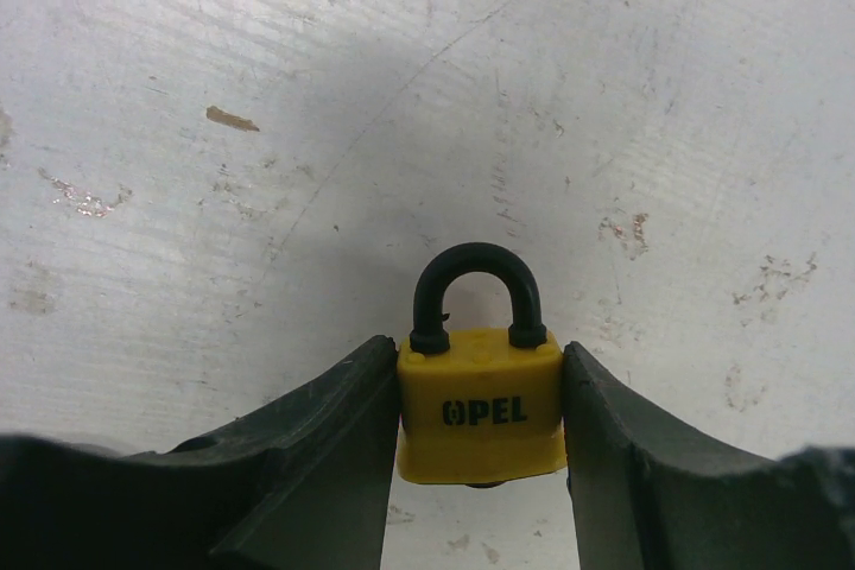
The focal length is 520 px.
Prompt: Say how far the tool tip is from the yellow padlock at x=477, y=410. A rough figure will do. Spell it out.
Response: two centimetres

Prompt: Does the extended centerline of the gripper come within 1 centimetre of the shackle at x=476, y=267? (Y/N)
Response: N

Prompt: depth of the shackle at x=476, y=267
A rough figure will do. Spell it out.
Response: thirteen centimetres

